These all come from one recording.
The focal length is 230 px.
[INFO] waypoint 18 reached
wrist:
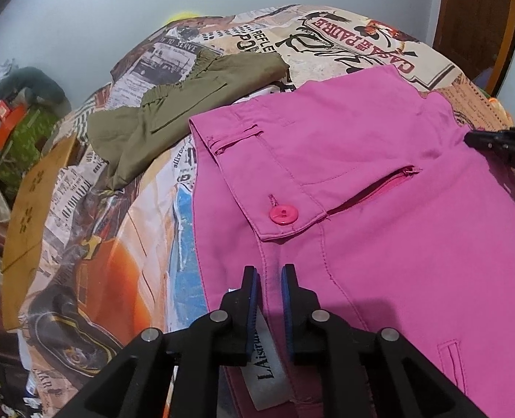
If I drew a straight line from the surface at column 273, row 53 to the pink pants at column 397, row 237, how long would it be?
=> 10.4 inches
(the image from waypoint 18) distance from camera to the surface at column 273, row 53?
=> 9.6 inches
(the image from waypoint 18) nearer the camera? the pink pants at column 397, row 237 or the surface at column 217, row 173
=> the pink pants at column 397, row 237
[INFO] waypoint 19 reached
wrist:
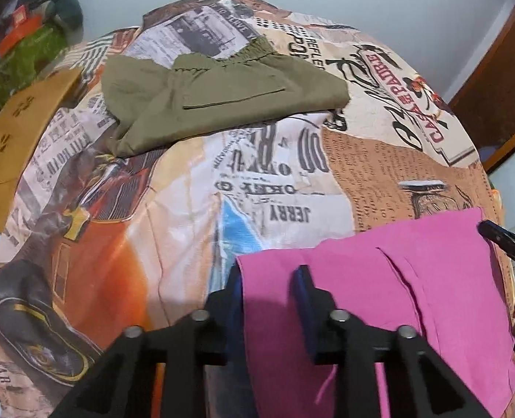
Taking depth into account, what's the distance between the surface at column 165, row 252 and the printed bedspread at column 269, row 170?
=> 4.4 inches
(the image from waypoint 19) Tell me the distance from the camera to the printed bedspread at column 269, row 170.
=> 7.9 inches
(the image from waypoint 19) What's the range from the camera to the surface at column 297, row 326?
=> 3.6 inches
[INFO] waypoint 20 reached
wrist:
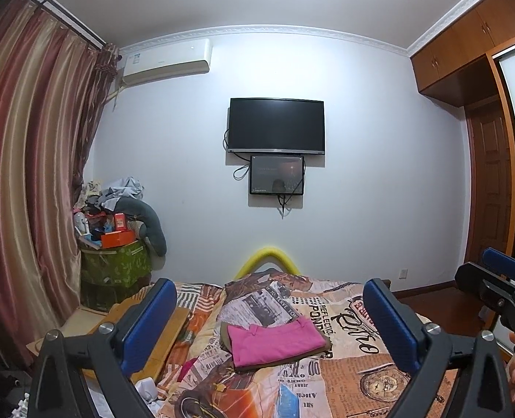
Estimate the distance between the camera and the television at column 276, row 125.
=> 64.1 inches
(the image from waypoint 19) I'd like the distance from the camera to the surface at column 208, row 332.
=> 2.8 inches
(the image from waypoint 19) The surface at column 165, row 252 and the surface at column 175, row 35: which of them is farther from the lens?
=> the surface at column 175, row 35
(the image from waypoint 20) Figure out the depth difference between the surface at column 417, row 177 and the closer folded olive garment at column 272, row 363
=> 46.6 inches
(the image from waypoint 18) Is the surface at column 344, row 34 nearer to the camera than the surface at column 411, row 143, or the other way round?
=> the surface at column 411, row 143
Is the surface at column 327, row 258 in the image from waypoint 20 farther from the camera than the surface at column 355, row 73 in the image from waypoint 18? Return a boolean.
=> true
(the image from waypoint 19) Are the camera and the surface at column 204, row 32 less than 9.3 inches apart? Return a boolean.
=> false
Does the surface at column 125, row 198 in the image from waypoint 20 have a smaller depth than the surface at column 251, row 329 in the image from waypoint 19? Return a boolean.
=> false
